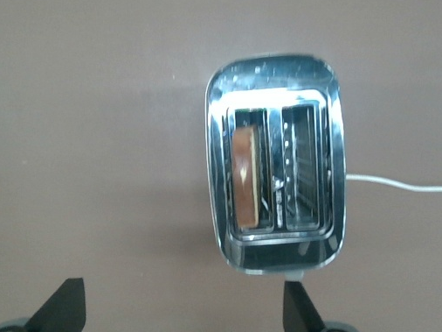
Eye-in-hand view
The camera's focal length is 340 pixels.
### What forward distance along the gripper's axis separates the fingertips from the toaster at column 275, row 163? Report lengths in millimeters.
Around 224 millimeters.

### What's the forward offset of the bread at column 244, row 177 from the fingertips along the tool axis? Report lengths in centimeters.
Around 17.3 centimeters.

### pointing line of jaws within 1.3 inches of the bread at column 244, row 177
No.

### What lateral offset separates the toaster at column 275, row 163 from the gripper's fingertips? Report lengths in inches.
Right 3.4 inches.

